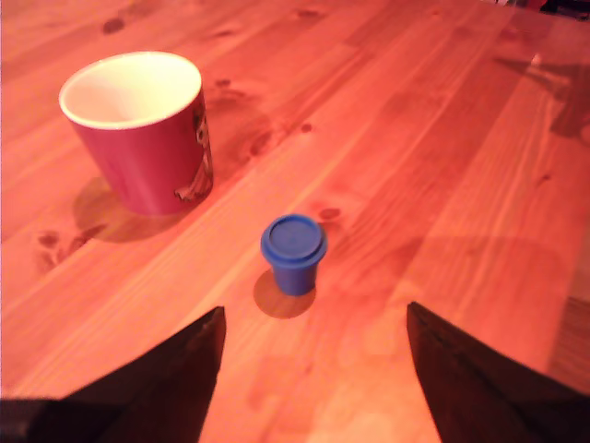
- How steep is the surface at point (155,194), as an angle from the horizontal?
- ~83 deg
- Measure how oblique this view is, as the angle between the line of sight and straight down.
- ~42 deg
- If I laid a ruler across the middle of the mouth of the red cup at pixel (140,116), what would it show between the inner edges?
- ~3.0 inches
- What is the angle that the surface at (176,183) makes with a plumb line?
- ~6 deg
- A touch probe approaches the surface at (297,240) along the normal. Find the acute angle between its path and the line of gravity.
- ~4 deg
